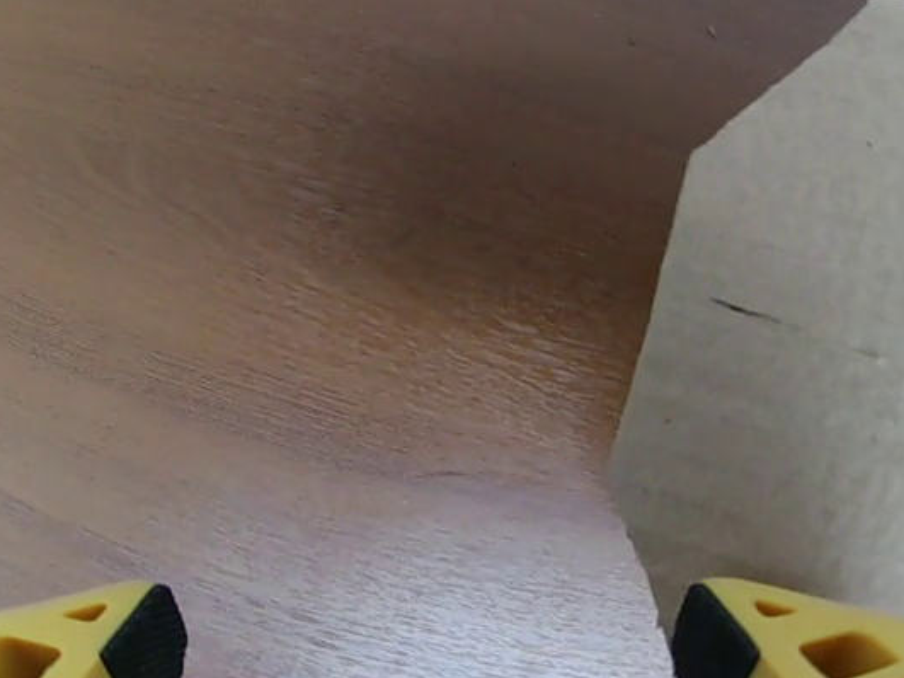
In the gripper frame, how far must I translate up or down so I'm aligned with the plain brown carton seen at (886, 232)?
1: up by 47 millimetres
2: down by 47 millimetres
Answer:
1
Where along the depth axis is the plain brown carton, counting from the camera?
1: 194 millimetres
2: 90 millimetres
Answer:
2
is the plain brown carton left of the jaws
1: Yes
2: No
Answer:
2
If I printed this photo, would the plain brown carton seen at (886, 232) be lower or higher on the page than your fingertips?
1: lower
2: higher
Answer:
2
